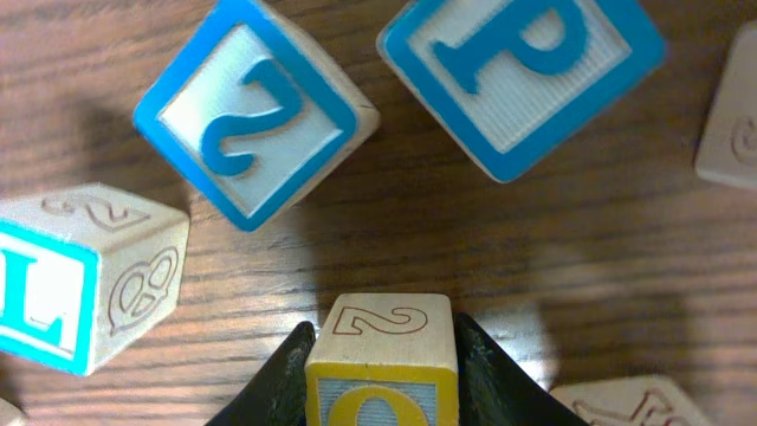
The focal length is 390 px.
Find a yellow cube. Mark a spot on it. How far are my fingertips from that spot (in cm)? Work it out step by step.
Where the fingertips would meet: pixel (373, 352), depth ~ 9.5 cm
Yellow cube: pixel (382, 360), depth ~ 7.6 cm
Forward = object depth - fingertip depth = 7.6 - 9.5 = -1.9 cm
Right of the fingertips ~ 0.2 cm
Down from the fingertips ~ -0.5 cm
Straight-line distance = sqrt(forward**2 + right**2 + down**2) = sqrt((-1.9)**2 + 0.2**2 + (-0.5)**2) = 2.0 cm
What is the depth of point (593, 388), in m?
0.10
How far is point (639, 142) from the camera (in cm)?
8.4
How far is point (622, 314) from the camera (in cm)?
9.3
